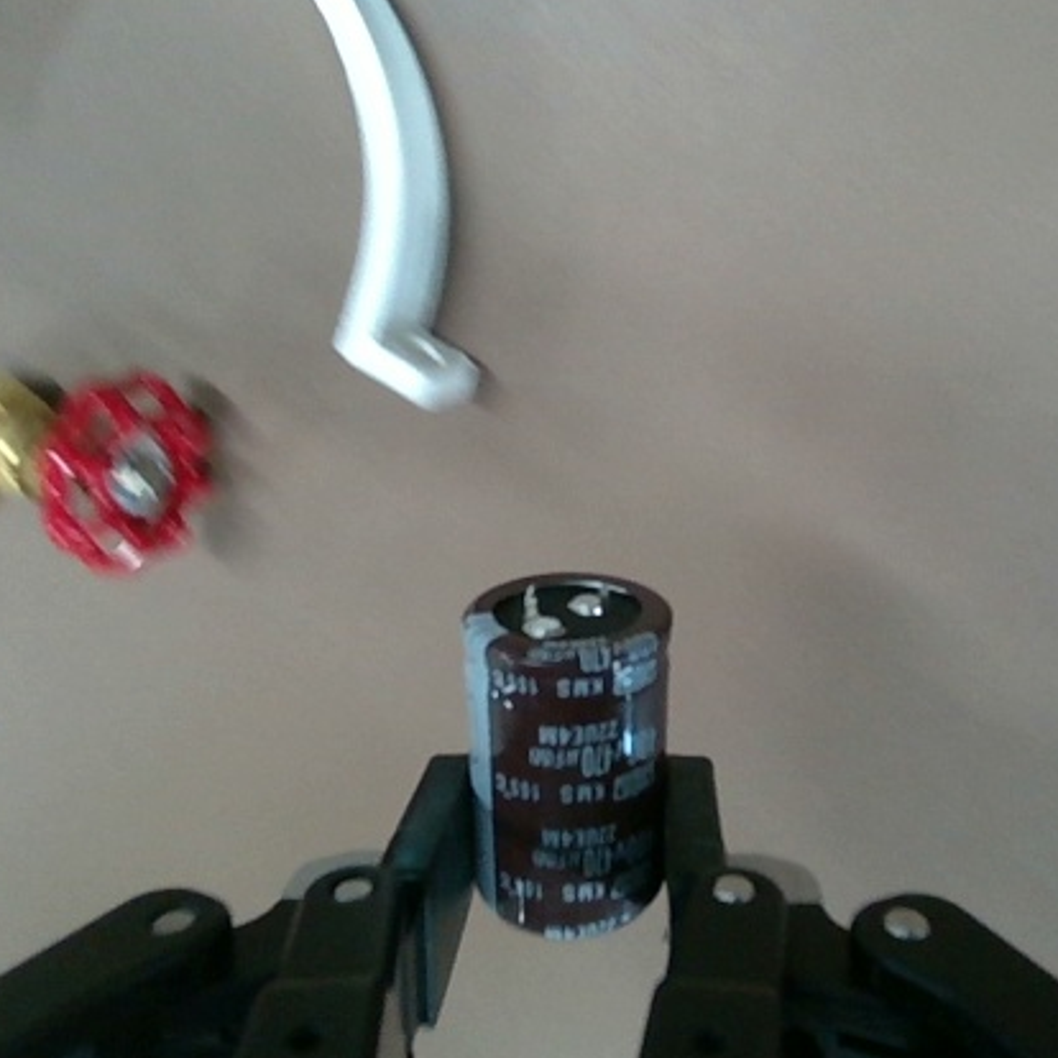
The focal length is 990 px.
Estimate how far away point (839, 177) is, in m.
0.227
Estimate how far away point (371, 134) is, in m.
0.221
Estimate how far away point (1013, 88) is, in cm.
21.5
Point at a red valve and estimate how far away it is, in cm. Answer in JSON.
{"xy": [123, 474], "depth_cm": 24.5}
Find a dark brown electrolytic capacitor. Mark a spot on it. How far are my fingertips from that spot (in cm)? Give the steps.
Where the fingertips would meet: at (567, 848), depth ~ 16.4 cm
Dark brown electrolytic capacitor: at (563, 760), depth ~ 13.8 cm
Forward = object depth - fingertip depth = 13.8 - 16.4 = -2.6 cm
Right of the fingertips ~ 0.1 cm
Down from the fingertips ~ -2.2 cm
Straight-line distance = sqrt(forward**2 + right**2 + down**2) = sqrt((-2.6)**2 + 0.1**2 + (-2.2)**2) = 3.4 cm
